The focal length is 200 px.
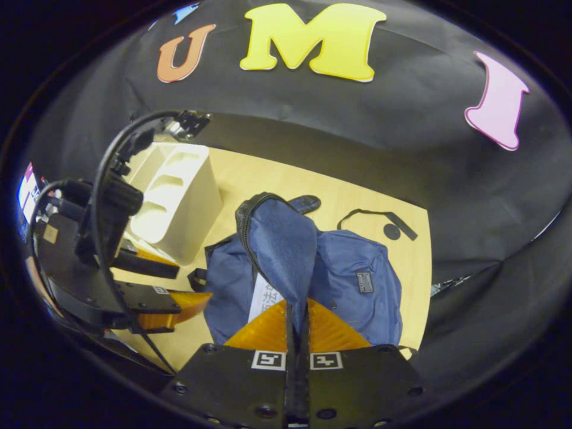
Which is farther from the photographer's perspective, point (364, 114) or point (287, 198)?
point (287, 198)

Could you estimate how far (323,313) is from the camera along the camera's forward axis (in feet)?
0.363

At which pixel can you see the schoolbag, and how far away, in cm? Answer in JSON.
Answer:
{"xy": [358, 279], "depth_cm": 35.3}

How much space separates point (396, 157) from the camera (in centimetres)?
42.8

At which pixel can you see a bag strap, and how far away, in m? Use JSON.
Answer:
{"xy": [401, 226], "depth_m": 0.500}

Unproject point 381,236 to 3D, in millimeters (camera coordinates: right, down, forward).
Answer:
(258, 63, 483)

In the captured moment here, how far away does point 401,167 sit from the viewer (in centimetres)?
45.1

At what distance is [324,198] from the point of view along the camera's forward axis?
559 millimetres

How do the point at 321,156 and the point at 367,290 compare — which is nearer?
the point at 367,290

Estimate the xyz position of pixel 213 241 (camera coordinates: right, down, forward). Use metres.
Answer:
(-0.181, 0.072, 0.459)

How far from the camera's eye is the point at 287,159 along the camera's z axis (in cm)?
62.9

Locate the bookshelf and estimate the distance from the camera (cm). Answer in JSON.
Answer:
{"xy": [181, 190], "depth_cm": 33.0}

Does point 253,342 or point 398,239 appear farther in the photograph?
point 398,239

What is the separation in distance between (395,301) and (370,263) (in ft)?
0.353

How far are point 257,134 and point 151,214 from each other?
0.414 metres

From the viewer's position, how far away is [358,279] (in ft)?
1.160

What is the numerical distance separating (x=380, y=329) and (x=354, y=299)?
91mm

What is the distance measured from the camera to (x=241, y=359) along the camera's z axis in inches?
2.28

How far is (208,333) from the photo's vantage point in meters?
0.322

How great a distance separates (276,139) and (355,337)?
23.22 inches
